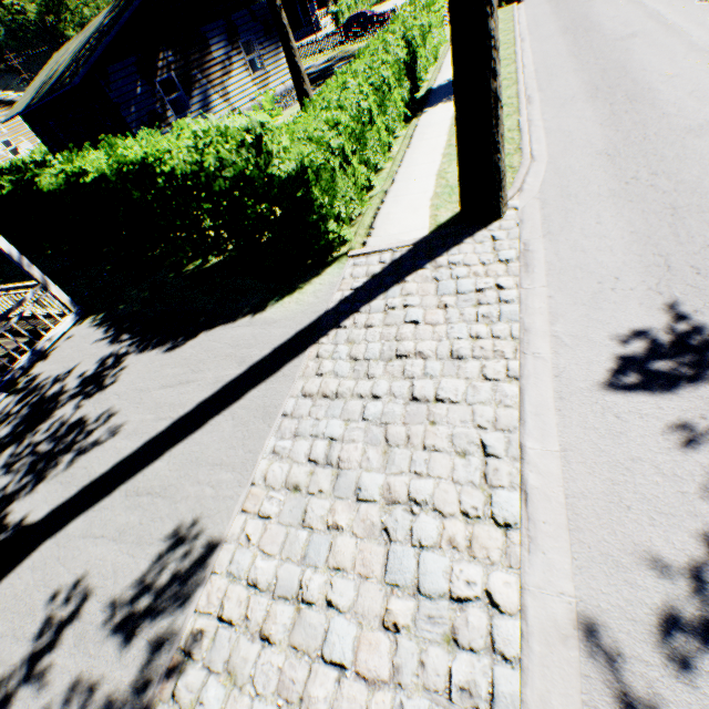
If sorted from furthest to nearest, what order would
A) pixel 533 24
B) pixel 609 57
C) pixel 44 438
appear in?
pixel 533 24 > pixel 609 57 > pixel 44 438

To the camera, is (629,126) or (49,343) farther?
(49,343)

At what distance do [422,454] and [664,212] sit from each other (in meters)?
5.66

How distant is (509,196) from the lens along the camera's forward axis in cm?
723

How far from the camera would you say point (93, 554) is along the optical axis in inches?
183

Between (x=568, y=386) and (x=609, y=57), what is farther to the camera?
(x=609, y=57)

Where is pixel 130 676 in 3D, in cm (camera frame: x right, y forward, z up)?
(-226, 357, -324)

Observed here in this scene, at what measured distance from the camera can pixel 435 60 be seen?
56.2 ft

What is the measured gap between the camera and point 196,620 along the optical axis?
372cm

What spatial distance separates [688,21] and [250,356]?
16737 millimetres

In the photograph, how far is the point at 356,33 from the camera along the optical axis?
34281 mm

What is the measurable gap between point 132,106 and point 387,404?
61.5ft

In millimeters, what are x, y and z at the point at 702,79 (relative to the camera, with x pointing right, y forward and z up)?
(8154, 8297, 6443)

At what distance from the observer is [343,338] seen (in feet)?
19.5

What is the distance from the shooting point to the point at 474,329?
17.1 ft

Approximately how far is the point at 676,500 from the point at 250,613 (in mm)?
4182

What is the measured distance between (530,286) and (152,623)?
6.51 m

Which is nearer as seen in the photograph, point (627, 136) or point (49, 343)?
point (627, 136)

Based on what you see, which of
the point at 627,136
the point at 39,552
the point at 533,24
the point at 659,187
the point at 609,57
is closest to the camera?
the point at 39,552

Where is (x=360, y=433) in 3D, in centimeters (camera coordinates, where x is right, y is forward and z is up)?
(8, 459, -102)

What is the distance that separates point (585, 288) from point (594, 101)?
7.61 meters

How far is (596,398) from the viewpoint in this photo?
13.2 feet

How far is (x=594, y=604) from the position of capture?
2.90 meters
